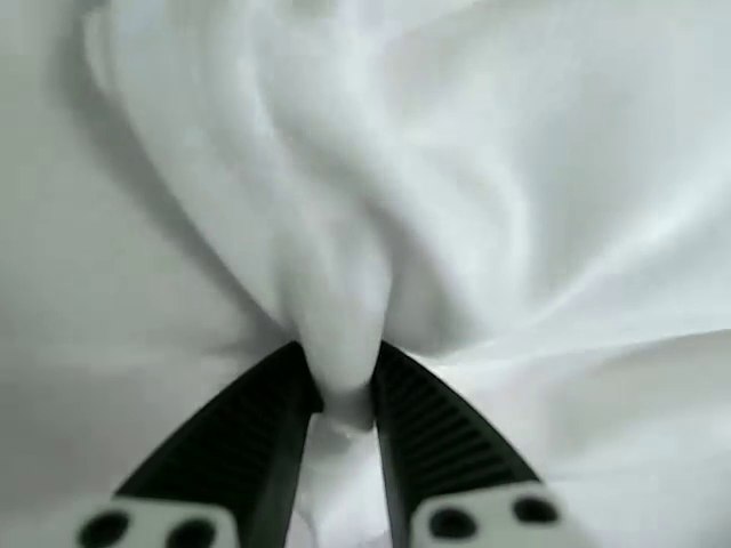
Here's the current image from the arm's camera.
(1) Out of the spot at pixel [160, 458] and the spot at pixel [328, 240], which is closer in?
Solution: spot at pixel [160, 458]
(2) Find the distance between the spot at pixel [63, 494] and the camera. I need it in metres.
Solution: 0.146
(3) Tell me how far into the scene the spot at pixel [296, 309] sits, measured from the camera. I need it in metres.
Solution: 0.148
